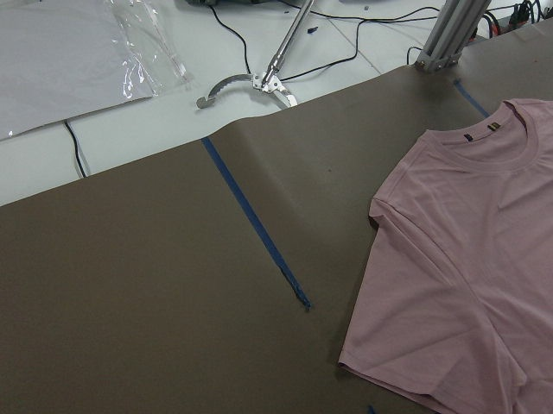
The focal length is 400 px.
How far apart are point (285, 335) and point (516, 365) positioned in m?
0.236

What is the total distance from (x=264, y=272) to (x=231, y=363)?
9.7cm

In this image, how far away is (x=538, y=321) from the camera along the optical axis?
17.13 inches

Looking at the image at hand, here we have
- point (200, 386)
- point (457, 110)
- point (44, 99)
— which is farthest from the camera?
point (44, 99)

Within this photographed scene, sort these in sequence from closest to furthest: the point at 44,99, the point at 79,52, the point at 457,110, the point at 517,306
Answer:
1. the point at 517,306
2. the point at 457,110
3. the point at 44,99
4. the point at 79,52

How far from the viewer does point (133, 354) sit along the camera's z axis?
0.373 m

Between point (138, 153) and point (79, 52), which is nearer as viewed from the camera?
point (138, 153)

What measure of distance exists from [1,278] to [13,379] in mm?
101

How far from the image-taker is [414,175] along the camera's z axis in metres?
0.521

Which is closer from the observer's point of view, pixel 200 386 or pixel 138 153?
pixel 200 386

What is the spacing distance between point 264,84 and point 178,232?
35.9 cm

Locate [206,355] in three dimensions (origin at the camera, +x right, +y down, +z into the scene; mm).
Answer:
(-66, 139, 381)

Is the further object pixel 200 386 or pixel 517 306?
pixel 517 306

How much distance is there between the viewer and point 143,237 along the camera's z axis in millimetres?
435

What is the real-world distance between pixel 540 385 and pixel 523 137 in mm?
349

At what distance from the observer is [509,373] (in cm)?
40.1

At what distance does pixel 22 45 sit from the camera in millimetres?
678

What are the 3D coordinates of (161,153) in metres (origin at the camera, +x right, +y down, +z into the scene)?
(-0.142, -0.068, 0.493)

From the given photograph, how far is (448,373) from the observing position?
0.396 meters

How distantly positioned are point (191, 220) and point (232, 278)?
3.26 inches

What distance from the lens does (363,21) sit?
86.4 centimetres

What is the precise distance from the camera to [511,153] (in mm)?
563

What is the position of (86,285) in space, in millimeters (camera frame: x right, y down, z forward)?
(-190, 76, 401)
